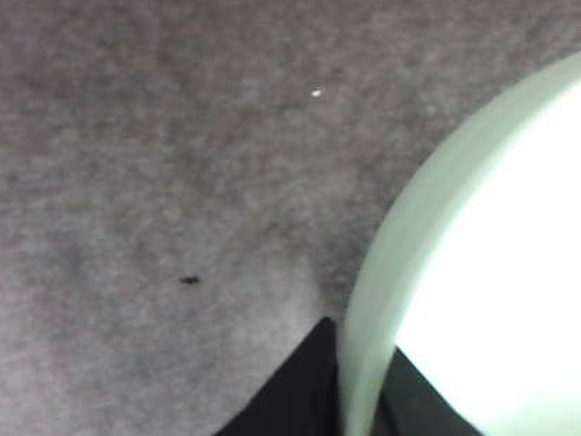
The range from the camera to the surface at column 280, row 323 is 5.7 in.
Seen from the camera, the surface at column 506, row 41 lies at a depth of 5.3 in.
The surface at column 377, row 2 has a depth from the camera of 5.0 in.
The distance from the camera to the surface at column 224, row 200 comes out to 5.3 in.
The surface at column 90, row 91 and the surface at column 224, row 200 sit about 1.3 in from each other.
Along the camera's viewing axis, the surface at column 90, row 91 is 4.8 in out.
Measured point to point, the surface at column 335, row 365 and the surface at column 280, row 323 are 1.6 in apart.
As the crow flies, the surface at column 506, row 41 to the surface at column 377, row 2 is 1.2 in.
